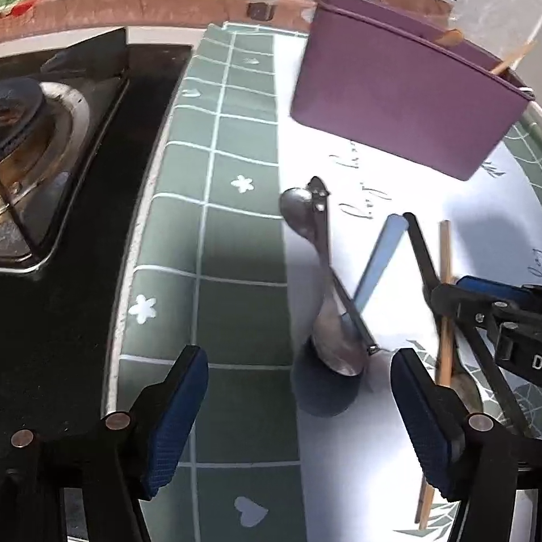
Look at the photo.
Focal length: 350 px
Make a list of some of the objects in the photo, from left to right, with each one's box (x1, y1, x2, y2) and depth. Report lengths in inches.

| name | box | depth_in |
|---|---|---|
| metal spoon | [279, 177, 379, 376] | 6.4 |
| wooden chopstick | [416, 220, 454, 530] | 7.2 |

